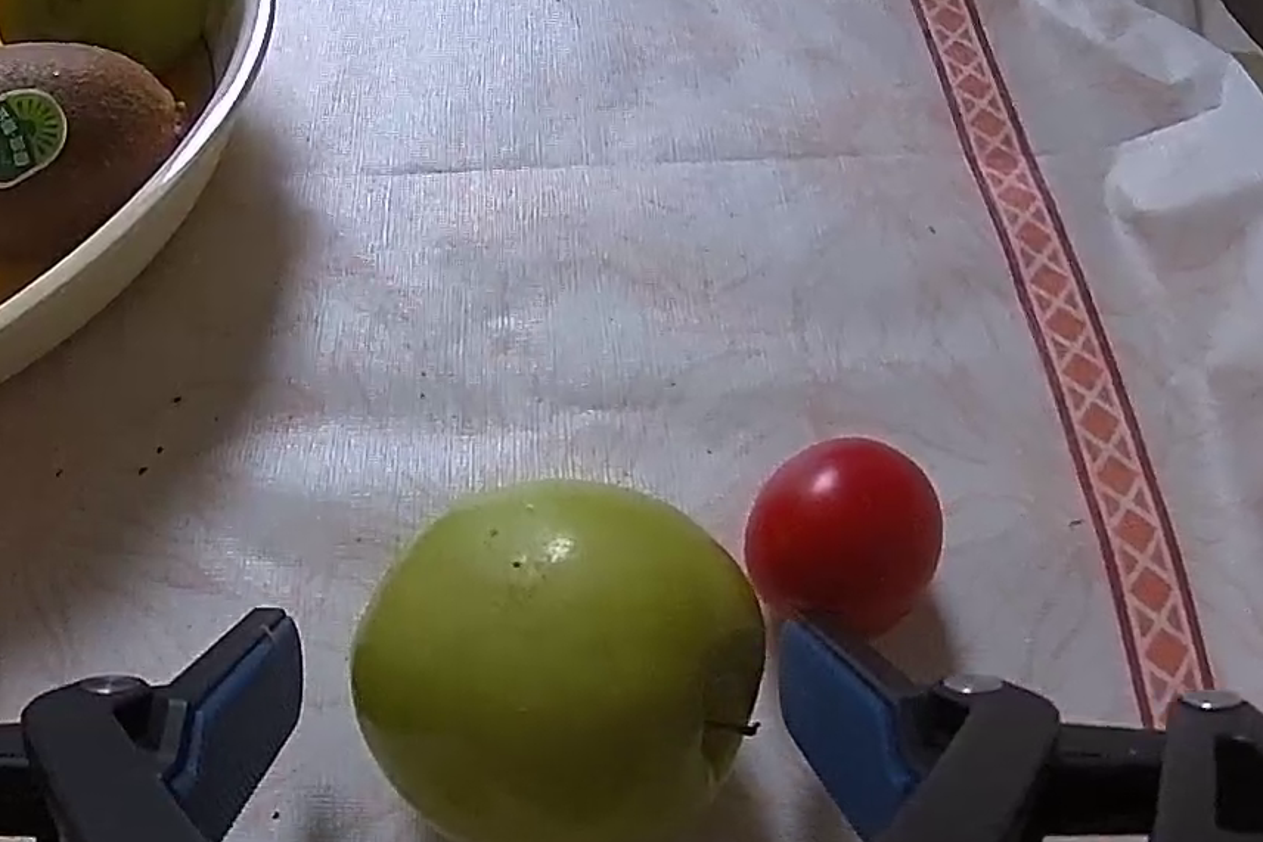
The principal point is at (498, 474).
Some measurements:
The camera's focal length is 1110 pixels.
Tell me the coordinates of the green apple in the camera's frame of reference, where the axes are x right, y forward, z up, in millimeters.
(3, 111, -32)
